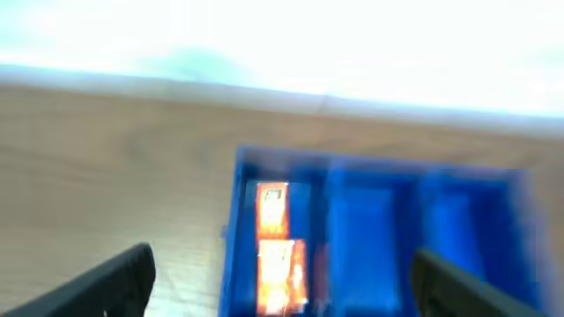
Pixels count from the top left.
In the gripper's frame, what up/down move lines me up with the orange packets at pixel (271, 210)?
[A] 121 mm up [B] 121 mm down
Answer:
[B]
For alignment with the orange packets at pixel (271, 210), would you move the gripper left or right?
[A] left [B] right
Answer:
[A]
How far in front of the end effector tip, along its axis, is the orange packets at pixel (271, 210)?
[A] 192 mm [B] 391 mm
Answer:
[A]
